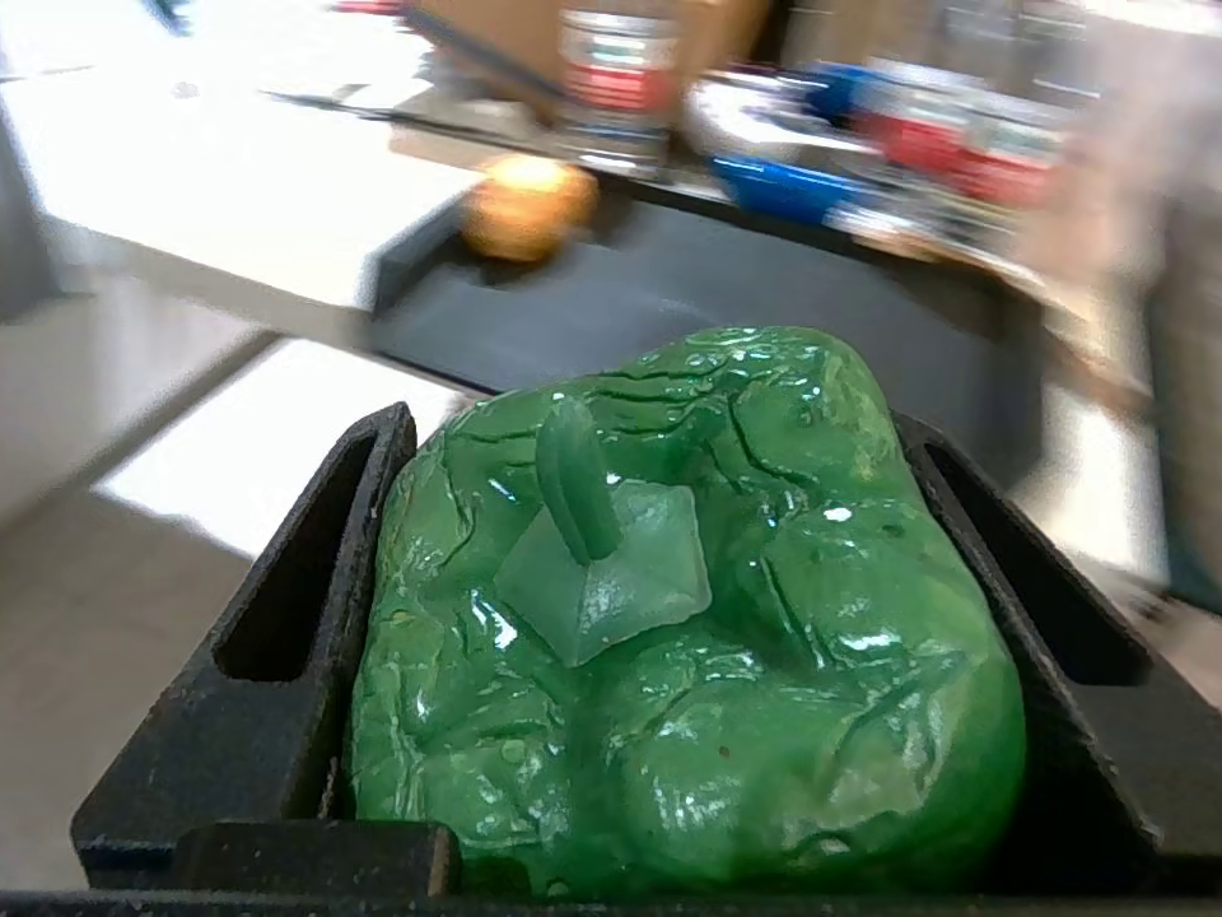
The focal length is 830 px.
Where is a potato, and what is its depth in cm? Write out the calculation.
Location: (526, 204)
Edges: (518, 264), (541, 157)
Size in the image = √((541 - 518)² + (264 - 157)²) = 109 px
True size ≈ 7.7 cm
Depth = focal length × true size / size in the image = 830 × 7.7 / 109 = 58.6 cm
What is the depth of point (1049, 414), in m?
0.459
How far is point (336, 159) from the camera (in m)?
0.704
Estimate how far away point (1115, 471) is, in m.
0.475
